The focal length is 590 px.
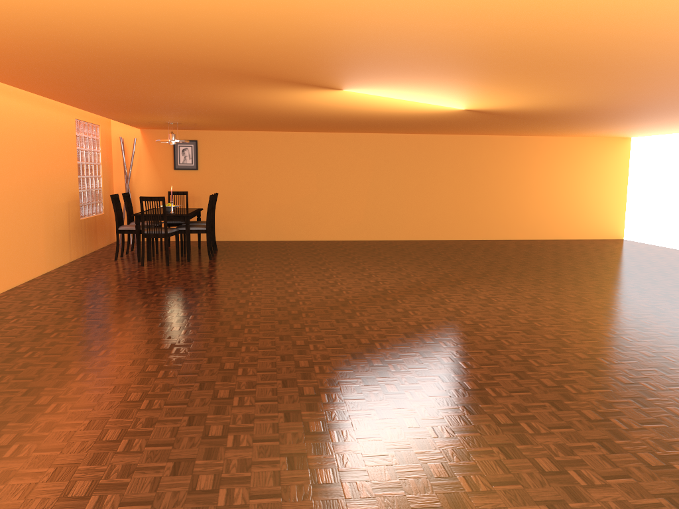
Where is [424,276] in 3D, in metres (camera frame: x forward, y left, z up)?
(6.28, -0.91, -0.23)

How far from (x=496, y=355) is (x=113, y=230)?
23.1ft

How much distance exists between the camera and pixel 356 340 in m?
3.84

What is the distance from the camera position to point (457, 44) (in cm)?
289

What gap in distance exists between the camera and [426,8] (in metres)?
2.27

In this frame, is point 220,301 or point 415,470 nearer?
point 415,470

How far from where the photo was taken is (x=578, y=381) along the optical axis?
3.11 metres

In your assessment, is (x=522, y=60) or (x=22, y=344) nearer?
(x=522, y=60)

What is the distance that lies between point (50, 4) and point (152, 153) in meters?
6.97

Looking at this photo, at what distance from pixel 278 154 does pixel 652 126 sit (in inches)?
208

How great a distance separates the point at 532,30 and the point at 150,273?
4.82 meters

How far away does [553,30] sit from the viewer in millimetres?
2604

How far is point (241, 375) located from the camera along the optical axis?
316 centimetres

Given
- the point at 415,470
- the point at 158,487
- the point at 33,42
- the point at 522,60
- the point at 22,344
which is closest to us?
the point at 158,487

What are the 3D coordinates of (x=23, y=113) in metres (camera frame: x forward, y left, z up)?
(5.71, 3.07, 1.37)

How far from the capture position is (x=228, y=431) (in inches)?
97.2

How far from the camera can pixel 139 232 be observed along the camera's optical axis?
700cm

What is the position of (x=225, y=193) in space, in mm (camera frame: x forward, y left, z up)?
(9201, 1790, 960)

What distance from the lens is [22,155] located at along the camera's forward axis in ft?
18.6

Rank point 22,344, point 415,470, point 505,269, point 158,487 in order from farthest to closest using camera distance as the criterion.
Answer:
1. point 505,269
2. point 22,344
3. point 415,470
4. point 158,487

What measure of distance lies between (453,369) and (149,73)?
269 cm

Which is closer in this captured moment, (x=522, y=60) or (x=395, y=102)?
(x=522, y=60)

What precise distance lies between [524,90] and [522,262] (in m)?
3.26
